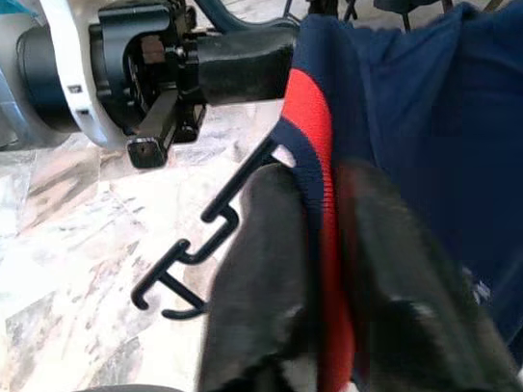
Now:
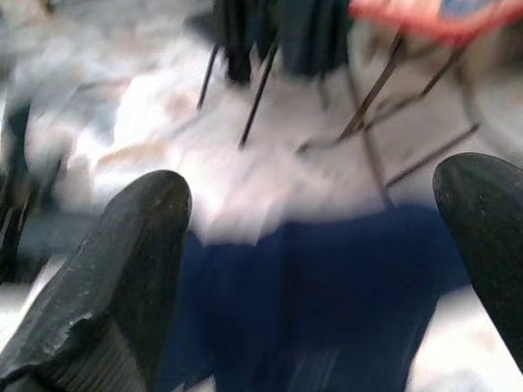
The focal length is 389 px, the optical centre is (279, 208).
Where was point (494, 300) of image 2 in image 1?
on the gripper
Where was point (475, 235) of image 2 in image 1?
on the gripper
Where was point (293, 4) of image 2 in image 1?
out of view
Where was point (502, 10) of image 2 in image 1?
out of view
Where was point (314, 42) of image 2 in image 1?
out of view
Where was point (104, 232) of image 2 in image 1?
on the gripper
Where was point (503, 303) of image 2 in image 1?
on the gripper
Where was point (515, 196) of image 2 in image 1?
on the gripper
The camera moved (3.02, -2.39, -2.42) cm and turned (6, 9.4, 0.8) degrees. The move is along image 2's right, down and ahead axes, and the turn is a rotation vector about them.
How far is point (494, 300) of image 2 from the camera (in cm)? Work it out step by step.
Match in image 1: it moves with the camera, so can't triangulate
Estimated depth ≈ 8.0 cm
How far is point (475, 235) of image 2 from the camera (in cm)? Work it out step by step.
Match in image 1: it moves with the camera, so can't triangulate
Estimated depth ≈ 8.5 cm
